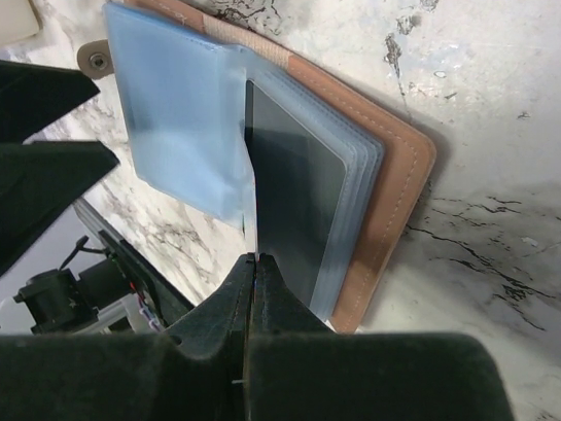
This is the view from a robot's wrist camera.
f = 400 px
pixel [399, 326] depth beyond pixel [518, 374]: 3.4 centimeters
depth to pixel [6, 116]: 22.1 centimeters
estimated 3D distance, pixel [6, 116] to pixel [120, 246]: 37.7 centimeters
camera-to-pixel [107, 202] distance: 50.8 centimeters
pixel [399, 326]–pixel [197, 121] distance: 11.7 centimeters
